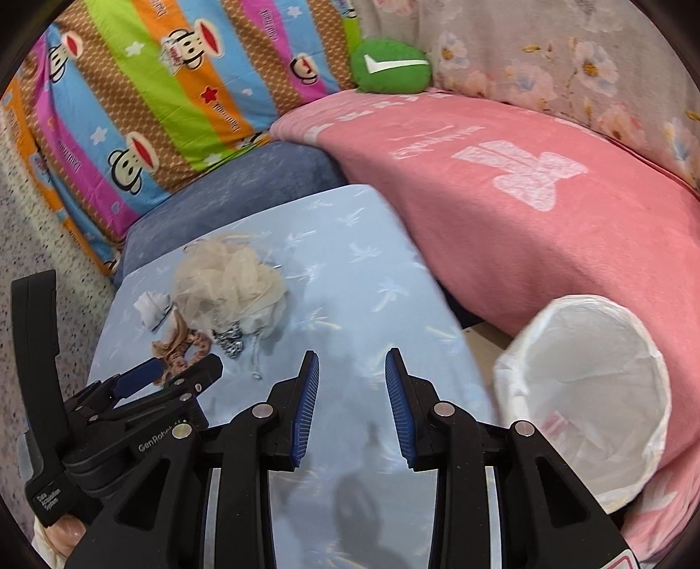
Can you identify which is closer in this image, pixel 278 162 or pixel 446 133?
pixel 446 133

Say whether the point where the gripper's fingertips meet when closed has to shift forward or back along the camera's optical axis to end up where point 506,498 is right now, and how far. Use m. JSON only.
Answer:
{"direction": "back", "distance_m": 0.078}

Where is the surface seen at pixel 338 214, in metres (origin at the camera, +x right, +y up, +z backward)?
(-0.022, 0.137, -0.452)

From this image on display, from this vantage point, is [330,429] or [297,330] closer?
[330,429]

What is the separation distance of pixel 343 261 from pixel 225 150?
0.838 m

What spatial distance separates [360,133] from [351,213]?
306 mm

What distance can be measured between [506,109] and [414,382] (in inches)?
37.88

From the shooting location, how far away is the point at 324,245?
40.3 cm

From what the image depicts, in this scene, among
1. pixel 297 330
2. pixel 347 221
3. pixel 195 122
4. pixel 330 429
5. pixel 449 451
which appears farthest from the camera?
pixel 195 122

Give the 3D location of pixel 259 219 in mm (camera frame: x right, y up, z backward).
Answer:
(-182, 149, -501)

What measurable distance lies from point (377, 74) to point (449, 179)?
881 mm

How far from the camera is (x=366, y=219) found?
42.7cm

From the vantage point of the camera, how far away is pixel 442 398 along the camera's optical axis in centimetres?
23.0

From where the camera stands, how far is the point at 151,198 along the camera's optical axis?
2.458ft

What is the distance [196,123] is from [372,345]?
3.125ft

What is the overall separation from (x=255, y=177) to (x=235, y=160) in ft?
1.010

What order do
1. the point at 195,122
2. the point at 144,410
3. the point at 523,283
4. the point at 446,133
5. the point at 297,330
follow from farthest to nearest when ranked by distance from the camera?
the point at 195,122
the point at 446,133
the point at 523,283
the point at 297,330
the point at 144,410

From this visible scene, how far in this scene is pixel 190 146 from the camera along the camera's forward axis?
29.00 inches

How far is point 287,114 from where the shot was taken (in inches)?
35.14

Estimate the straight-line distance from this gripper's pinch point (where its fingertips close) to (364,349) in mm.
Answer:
154

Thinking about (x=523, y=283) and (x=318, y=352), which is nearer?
(x=318, y=352)

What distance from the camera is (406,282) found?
12.96 inches

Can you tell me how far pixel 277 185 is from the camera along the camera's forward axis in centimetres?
68.5

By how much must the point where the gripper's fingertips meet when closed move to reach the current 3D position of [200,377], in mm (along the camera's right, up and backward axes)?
(-96, -15, -15)

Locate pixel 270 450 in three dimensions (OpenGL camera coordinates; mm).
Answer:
(-23, -44, -65)

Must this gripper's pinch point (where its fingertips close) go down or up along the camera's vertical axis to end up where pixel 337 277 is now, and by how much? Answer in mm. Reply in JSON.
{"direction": "up", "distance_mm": 59}

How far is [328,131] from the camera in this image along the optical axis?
67.0 centimetres
